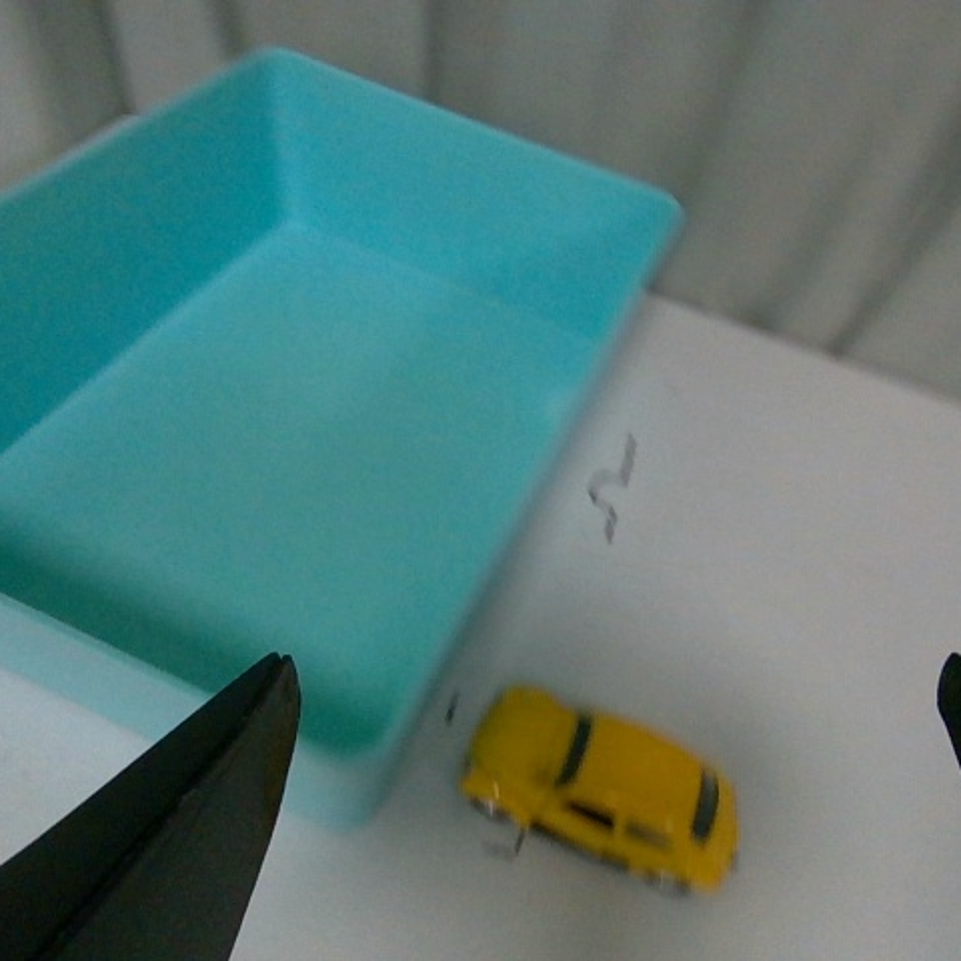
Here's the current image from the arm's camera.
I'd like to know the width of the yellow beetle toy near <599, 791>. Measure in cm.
4.7
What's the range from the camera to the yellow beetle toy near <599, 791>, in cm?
27.5
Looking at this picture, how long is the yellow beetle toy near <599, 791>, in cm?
10.2
